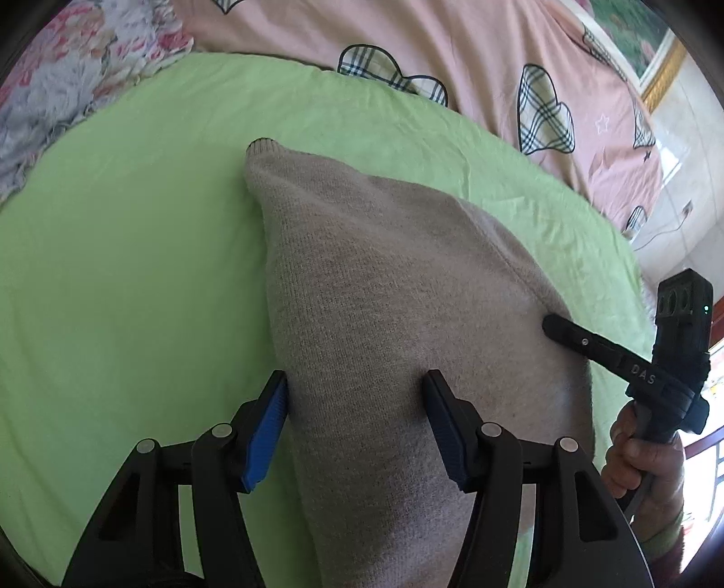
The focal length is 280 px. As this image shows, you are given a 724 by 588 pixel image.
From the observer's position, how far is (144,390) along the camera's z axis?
0.127 m

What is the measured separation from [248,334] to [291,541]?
0.132 m

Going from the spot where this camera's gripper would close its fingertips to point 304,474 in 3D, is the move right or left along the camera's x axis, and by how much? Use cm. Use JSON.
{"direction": "left", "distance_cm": 2.4}

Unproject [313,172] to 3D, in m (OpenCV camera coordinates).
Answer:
(-0.037, -0.113, 0.218)

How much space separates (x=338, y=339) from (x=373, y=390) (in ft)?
0.094

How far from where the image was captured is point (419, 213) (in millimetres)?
239

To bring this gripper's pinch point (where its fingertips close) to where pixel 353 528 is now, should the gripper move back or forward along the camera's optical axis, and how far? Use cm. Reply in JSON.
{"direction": "back", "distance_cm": 3.3}

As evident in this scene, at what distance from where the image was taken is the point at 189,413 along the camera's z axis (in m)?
0.133

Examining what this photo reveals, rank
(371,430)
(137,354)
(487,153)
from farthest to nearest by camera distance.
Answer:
(487,153), (137,354), (371,430)

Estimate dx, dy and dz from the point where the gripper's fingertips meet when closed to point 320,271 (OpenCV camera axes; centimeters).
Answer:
(-1.9, -5.2, 1.5)

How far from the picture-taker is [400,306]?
145mm

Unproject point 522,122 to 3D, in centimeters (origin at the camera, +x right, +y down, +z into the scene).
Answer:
(36.1, -39.8, 43.2)

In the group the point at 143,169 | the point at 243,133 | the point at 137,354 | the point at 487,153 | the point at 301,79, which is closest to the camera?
the point at 137,354

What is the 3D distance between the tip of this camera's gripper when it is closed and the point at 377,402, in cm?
1.8

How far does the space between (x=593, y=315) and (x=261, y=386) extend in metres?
0.525

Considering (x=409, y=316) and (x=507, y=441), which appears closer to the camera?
(x=507, y=441)

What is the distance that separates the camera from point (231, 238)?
193 mm

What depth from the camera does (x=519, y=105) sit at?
0.398 metres

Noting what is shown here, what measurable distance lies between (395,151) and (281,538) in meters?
0.407

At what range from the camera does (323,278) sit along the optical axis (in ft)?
0.469

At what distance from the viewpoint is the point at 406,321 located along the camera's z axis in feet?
0.463

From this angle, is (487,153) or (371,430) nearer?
(371,430)

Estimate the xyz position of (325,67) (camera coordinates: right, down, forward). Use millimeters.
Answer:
(-57, -428, 365)

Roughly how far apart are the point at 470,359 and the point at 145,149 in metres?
0.346

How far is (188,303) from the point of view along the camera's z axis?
16.1 centimetres

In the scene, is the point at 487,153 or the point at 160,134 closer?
the point at 160,134

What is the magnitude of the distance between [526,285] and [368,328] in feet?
0.545
